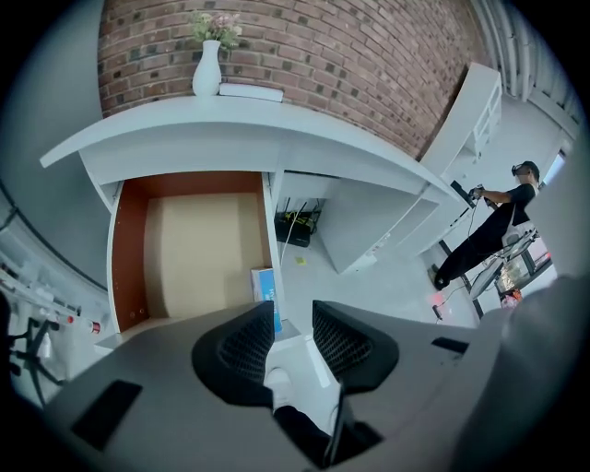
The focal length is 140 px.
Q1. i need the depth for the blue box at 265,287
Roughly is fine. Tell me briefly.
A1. Looks like 191 mm.

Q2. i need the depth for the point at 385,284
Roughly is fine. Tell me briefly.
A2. Looks like 995 mm.

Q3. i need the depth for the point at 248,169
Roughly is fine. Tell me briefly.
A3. Looks like 195 mm.

